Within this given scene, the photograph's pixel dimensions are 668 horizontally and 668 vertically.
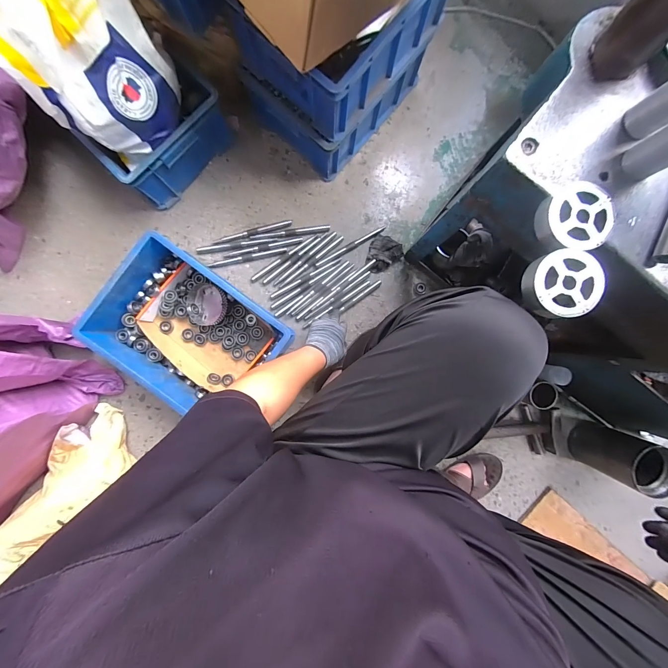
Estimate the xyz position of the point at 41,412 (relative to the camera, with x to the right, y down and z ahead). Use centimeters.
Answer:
(-61.9, 16.6, 60.5)

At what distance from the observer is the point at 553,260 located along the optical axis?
1.077 ft

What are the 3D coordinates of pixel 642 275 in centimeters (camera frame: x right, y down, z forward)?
(38.7, -7.4, 35.7)

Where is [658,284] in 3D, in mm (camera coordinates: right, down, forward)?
(403, -62, 354)

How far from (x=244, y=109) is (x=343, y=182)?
323 millimetres

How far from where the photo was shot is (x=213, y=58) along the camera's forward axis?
0.685m

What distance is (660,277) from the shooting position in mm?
365

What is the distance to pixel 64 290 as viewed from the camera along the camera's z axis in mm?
761

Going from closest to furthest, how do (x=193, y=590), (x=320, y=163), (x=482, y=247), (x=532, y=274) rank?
(x=193, y=590), (x=532, y=274), (x=482, y=247), (x=320, y=163)

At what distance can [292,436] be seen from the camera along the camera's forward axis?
15.25 inches

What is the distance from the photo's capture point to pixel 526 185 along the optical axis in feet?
1.193

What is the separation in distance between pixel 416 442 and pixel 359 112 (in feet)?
2.286

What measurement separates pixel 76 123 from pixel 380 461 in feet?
2.723

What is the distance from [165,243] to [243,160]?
33.1 centimetres

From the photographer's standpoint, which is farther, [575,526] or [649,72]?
[575,526]

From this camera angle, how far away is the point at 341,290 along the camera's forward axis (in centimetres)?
77.2

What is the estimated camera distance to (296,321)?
0.779 metres

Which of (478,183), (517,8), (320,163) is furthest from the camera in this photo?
(517,8)

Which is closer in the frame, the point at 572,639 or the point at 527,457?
the point at 572,639

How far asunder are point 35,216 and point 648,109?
48.75 inches

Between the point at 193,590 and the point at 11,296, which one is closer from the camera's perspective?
the point at 193,590

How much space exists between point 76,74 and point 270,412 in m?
0.690

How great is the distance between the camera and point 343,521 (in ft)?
0.681
